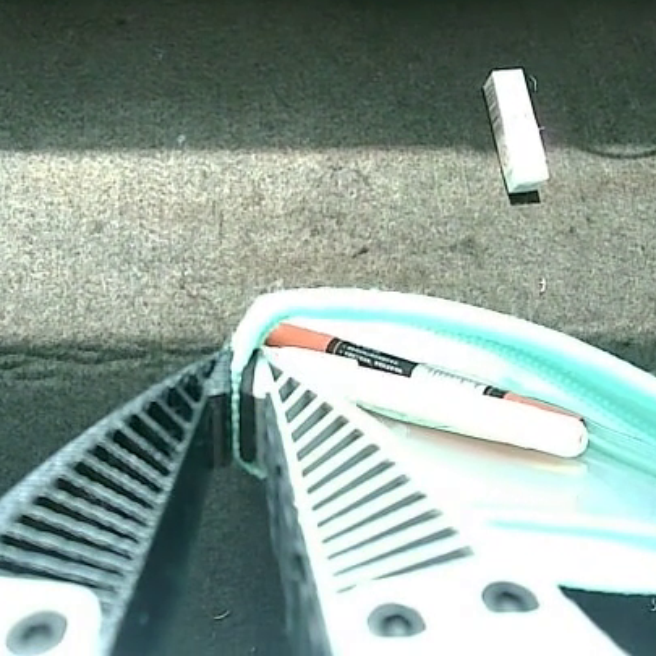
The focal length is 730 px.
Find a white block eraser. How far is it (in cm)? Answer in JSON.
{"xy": [515, 128], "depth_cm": 33.7}
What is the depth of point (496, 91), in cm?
34.1
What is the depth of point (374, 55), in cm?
34.9
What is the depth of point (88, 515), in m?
0.092
